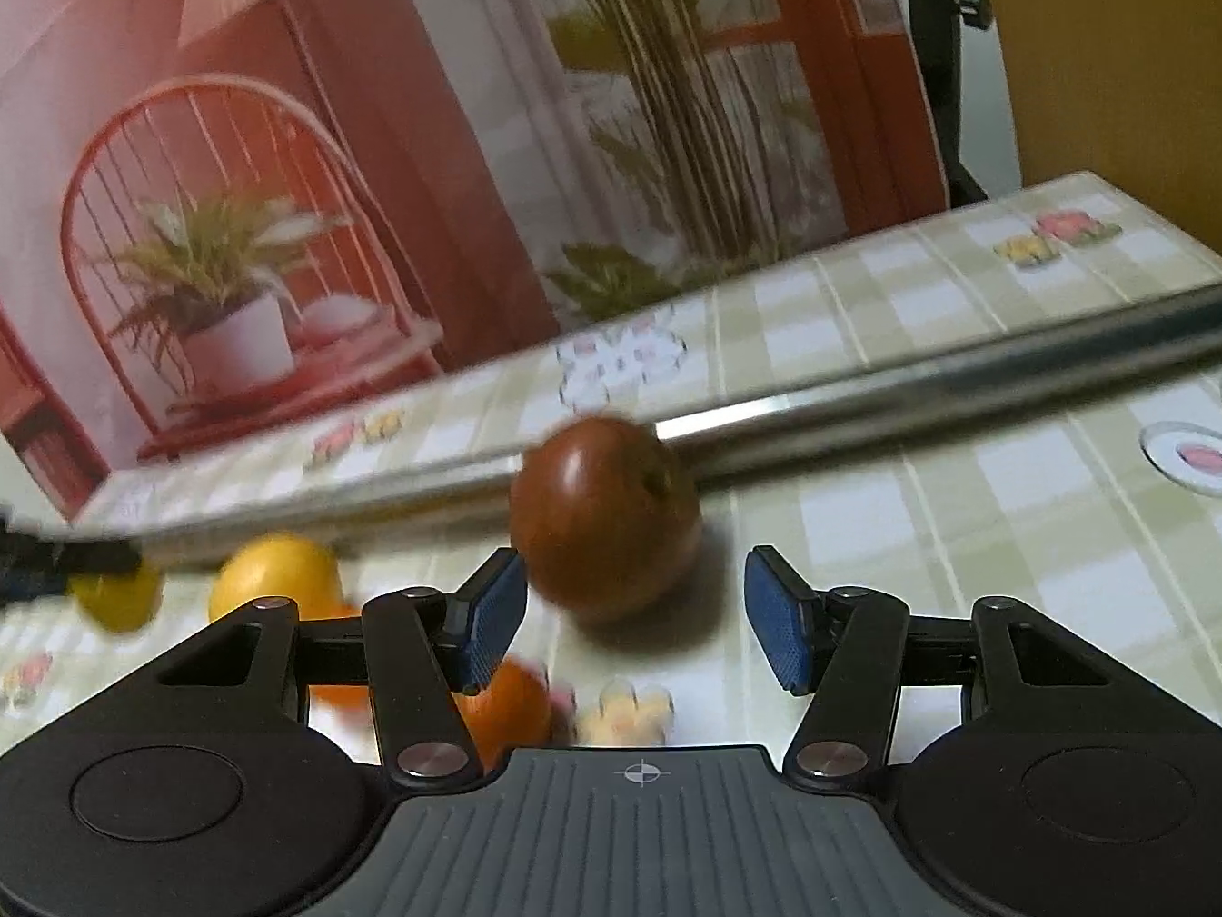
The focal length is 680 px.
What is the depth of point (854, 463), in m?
0.236
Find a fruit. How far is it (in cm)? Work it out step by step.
Position in the image: (601, 503)
Endpoints: (552, 435), (653, 603)
Size in the image = sqrt((653 - 552)**2 + (603 - 435)**2) = 196 px
Actual size ~ 5.9 cm
Depth = focal length * actual size / size in the image = 680 * 5.9 / 196 = 20.5 cm
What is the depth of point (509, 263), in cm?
60.3
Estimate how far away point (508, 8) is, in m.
0.477
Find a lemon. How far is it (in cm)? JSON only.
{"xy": [273, 563], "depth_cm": 23.3}
